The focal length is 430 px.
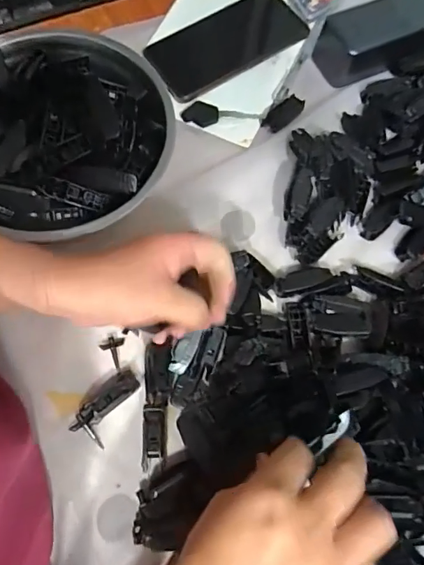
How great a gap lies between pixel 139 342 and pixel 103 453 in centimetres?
9.1

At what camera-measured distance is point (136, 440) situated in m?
0.343

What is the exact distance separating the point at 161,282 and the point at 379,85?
336 millimetres

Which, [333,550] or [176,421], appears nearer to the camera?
[333,550]

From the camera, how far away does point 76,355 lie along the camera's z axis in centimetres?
34.5

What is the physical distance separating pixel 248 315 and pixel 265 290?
0.039 m

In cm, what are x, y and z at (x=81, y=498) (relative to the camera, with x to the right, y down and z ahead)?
(-9.8, 16.2, 32.0)

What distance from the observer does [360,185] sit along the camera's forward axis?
1.349 ft

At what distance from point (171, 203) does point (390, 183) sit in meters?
0.206

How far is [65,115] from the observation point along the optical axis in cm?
34.1

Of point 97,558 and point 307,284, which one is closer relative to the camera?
point 97,558

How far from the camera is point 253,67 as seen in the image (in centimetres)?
44.3

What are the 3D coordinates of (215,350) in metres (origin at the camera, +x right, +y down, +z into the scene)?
(0.002, 0.052, 0.335)

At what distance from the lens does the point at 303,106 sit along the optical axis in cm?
43.5

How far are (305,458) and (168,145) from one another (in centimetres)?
25.2

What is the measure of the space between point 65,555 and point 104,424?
91 mm

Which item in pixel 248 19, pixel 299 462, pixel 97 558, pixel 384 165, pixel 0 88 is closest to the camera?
pixel 299 462

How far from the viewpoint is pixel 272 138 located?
1.386 feet

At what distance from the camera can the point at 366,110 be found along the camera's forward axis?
1.456ft

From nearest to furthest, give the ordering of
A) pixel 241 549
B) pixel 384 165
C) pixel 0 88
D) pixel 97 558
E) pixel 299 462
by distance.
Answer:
1. pixel 241 549
2. pixel 299 462
3. pixel 97 558
4. pixel 0 88
5. pixel 384 165

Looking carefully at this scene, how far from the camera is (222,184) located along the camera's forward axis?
406mm

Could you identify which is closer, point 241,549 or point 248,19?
point 241,549

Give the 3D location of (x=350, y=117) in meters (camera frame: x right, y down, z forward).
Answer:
(0.138, -0.167, 0.442)
